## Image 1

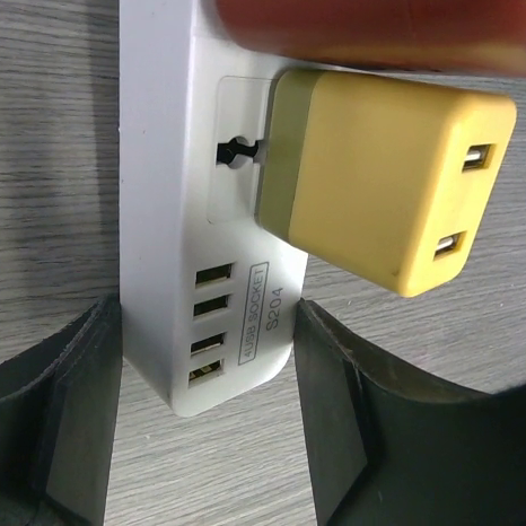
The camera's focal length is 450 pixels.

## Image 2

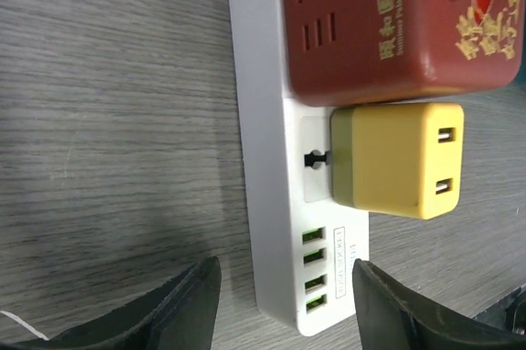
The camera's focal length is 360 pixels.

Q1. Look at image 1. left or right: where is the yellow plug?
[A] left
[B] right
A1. [B] right

